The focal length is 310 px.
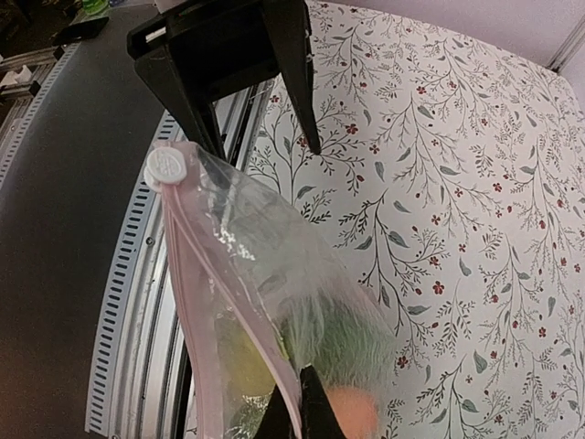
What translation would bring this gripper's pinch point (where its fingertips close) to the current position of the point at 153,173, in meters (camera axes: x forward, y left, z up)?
(0.004, 0.049, 0.067)

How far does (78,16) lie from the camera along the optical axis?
590 millimetres

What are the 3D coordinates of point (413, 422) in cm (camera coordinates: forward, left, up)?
(30.6, -14.8, -25.4)

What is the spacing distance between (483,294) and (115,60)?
765 mm

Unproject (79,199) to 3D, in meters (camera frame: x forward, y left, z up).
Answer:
(0.404, 0.333, 0.026)

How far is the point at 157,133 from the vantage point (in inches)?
17.40

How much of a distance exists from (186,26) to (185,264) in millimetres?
119

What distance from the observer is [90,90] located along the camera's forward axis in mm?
484

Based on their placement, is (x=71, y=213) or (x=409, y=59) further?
(x=409, y=59)

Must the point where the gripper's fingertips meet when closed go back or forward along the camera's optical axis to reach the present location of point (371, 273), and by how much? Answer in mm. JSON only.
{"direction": "forward", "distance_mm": 279}

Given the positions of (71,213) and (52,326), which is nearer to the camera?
(52,326)

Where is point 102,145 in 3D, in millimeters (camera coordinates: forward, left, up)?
(437, 313, 116)

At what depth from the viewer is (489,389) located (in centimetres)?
31.5

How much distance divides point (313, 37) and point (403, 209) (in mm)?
366

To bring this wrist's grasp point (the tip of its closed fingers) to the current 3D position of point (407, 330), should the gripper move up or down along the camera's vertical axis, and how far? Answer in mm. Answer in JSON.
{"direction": "down", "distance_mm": 87}

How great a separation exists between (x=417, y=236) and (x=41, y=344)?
0.562m

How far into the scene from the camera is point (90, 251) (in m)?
0.377

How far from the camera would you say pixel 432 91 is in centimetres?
47.8

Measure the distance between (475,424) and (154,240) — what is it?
496mm

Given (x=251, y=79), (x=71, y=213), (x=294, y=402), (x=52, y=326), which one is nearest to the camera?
(x=294, y=402)

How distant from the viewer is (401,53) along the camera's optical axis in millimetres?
510

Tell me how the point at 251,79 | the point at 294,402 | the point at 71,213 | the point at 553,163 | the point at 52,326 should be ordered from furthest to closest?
the point at 553,163
the point at 71,213
the point at 52,326
the point at 251,79
the point at 294,402

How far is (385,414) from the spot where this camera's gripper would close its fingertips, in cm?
30.7

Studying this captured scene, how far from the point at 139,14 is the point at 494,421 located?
102.6 cm

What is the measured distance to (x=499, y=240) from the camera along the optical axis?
386mm

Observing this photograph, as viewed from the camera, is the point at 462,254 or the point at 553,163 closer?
the point at 462,254

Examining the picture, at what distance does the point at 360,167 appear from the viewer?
1.385 ft
